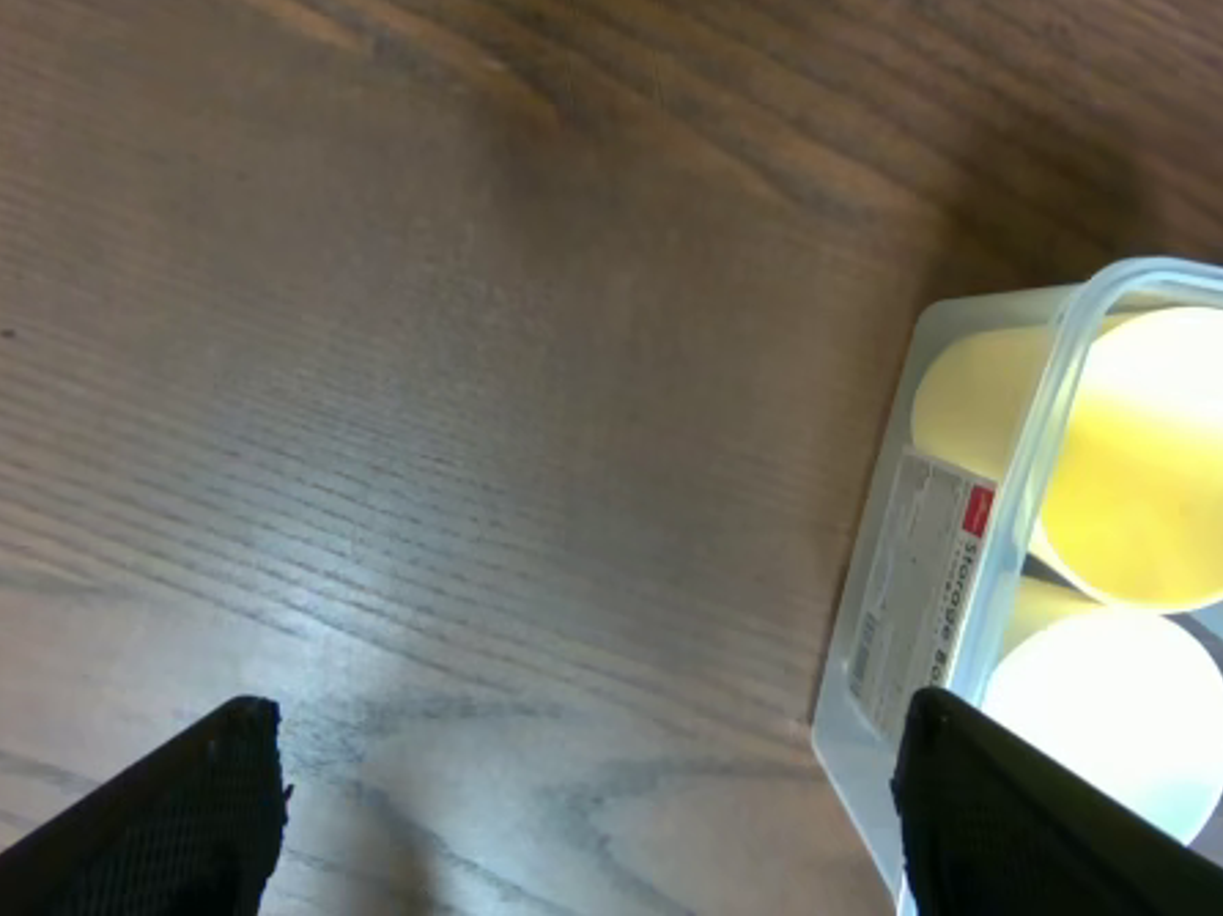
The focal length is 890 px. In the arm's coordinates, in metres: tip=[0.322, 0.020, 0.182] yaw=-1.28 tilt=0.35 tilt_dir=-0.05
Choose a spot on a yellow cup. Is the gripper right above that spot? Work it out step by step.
Yellow cup: at (1183, 486)
Spot straight below the gripper: (495, 451)
Error right in the image ≈ 0.182 m
Error up in the image ≈ 0.000 m
Image right, in the arm's axes = (cos(yaw), sin(yaw)) = (cos(-1.28), sin(-1.28)) = (0.287, -0.958)
Image up, in the arm's axes = (-sin(yaw), cos(yaw)) = (0.958, 0.287)
Move = error right × image right + error up × image up = 0.182 × (0.287, -0.958) + 0.000 × (0.958, 0.287) = (0.052, -0.174) m
Goal = tip + move = (0.322, 0.020) + (0.052, -0.174) = (0.374, -0.154) m
Distance to move = √(0.052² + (-0.174)²) = 0.182 m
Lined up (within 0.02 m)? 0.182 ≥ 0.02, so no
